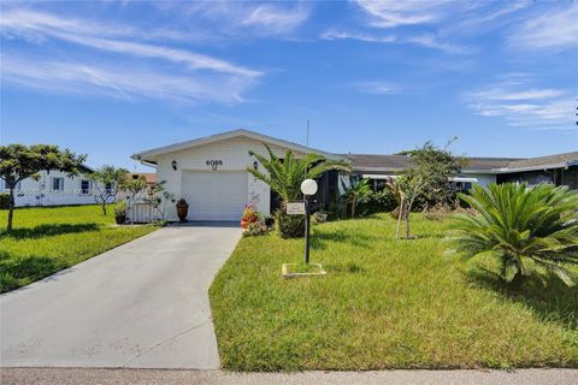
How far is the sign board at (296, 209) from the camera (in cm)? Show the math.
Edge pixels: (286, 208), (304, 208)
True size ≈ 36.5 cm
Size in pixels = 304 - 286 = 18 px
Focal length ≈ 350 px
Depth = focal length · true size / size in pixels = 350 · 36.5 / 18 = 709.7 cm
